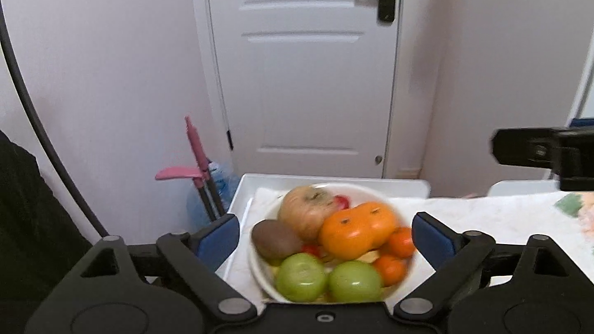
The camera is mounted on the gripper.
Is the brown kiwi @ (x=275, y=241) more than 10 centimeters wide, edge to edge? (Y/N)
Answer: N
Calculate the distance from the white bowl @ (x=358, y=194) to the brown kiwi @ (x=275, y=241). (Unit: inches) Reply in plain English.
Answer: Straight-line distance, the white bowl @ (x=358, y=194) to the brown kiwi @ (x=275, y=241): 6 inches.
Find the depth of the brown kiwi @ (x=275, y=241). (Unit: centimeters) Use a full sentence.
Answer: Measured from the camera, the brown kiwi @ (x=275, y=241) is 32 centimeters away.
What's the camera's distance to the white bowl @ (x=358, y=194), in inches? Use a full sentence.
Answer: The distance from the camera to the white bowl @ (x=358, y=194) is 17 inches.
